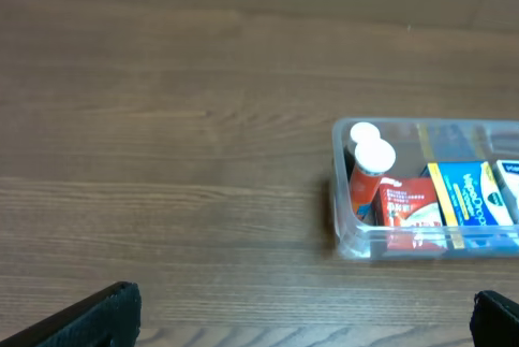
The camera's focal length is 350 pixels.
Q1. To grasp the white cap at (x=375, y=155), what opening width is needed?
Options: 10.8 cm | 6.0 cm | 3.4 cm | 1.9 cm
A1. 3.4 cm

Q2. Find the distance between the white cap at (x=375, y=155) and the camera.
Options: 29.4 cm | 48.4 cm | 17.9 cm | 10.9 cm
A2. 29.4 cm

